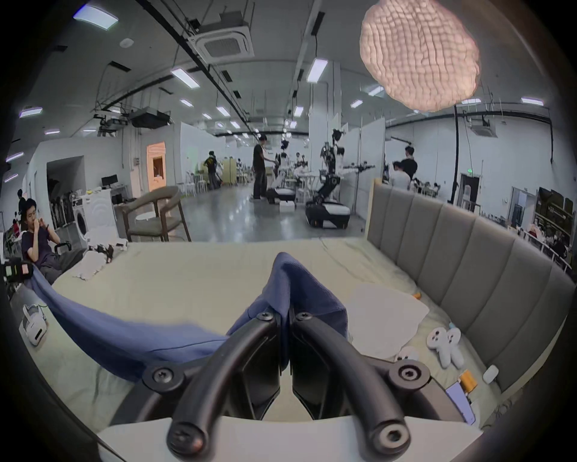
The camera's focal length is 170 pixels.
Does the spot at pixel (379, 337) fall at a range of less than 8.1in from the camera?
no
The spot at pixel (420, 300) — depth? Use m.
0.493m
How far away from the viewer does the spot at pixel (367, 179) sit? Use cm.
274.6cm
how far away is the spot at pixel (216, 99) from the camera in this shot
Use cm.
529.5cm
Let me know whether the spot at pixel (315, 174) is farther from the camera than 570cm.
no
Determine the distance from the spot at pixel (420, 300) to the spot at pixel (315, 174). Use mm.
3629mm
